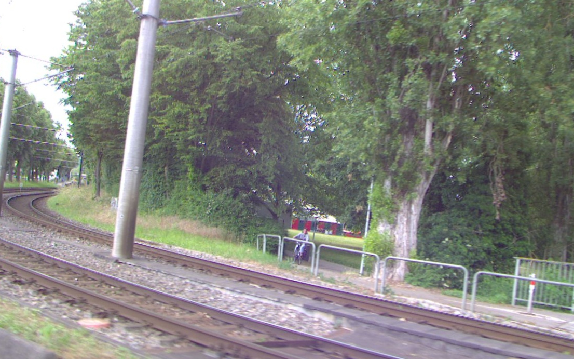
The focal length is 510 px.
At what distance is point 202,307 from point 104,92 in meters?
25.5

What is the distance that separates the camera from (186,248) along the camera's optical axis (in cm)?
1739

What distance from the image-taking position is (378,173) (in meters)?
15.3

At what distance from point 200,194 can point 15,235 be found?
1183 centimetres

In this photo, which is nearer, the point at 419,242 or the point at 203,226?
the point at 419,242

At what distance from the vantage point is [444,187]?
2010cm

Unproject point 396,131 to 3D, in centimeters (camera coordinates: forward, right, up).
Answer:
(1568, 329, 136)

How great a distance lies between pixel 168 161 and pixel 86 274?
21.0 metres

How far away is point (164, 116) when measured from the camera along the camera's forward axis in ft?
91.7

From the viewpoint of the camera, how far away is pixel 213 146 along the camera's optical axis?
27443 millimetres

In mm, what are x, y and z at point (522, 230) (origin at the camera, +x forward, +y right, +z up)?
(18315, 8443, -1790)

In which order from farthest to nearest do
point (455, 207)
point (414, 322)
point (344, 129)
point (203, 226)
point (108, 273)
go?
point (203, 226) > point (455, 207) > point (344, 129) > point (108, 273) > point (414, 322)

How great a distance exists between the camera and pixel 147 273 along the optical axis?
33.9 feet

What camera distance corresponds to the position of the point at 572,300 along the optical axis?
12.5 m

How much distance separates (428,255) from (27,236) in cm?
1304

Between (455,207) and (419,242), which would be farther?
(455,207)

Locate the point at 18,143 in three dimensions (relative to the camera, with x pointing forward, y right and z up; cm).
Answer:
(8032, -4165, 534)

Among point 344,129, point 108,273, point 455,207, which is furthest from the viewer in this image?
point 455,207

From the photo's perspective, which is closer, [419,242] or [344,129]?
[344,129]

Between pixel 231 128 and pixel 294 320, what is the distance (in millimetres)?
21531

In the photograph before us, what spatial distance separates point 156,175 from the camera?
3130 cm

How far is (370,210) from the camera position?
18.8 metres

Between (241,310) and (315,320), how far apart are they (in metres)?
1.20
